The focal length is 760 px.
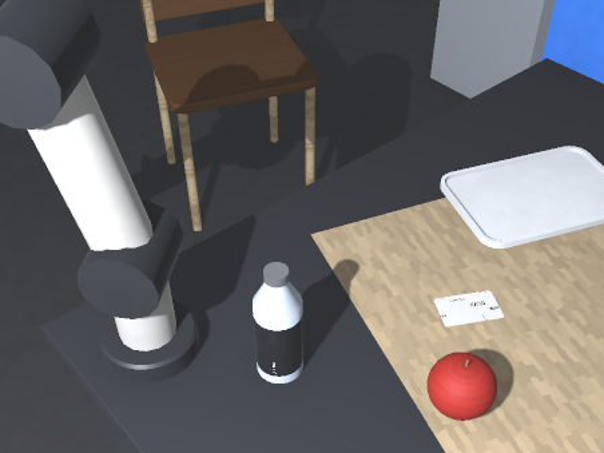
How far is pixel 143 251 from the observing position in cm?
86.8

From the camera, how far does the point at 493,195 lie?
1259 mm

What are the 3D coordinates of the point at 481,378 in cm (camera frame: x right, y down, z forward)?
(21.1, 18.0, 89.1)

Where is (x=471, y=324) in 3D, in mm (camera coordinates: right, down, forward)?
(233, 135, 1052)

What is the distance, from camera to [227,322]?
3.465ft

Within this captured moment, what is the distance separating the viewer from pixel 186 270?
1136 millimetres

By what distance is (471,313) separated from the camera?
1066 mm

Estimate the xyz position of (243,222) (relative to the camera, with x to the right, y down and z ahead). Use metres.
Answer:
(-0.093, -0.006, 1.218)

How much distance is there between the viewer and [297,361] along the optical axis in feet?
3.16

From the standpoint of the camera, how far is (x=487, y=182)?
128.6 centimetres

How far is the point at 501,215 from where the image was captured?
1.22m

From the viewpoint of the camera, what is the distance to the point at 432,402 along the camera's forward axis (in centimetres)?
92.1
